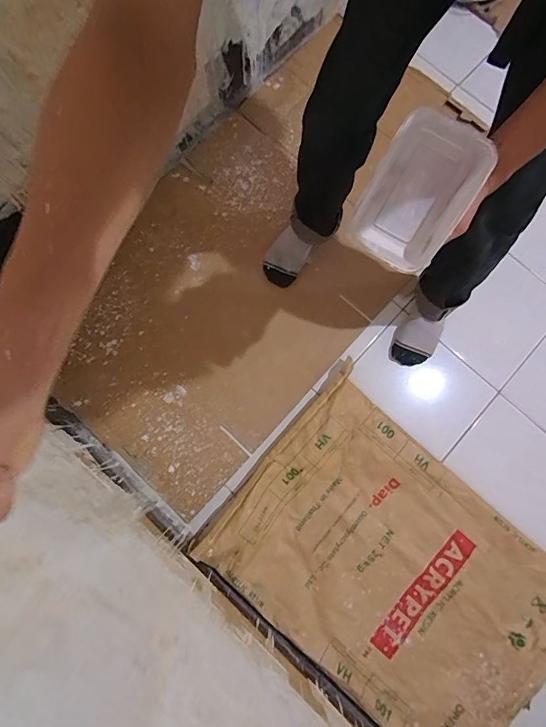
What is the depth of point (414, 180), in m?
0.511
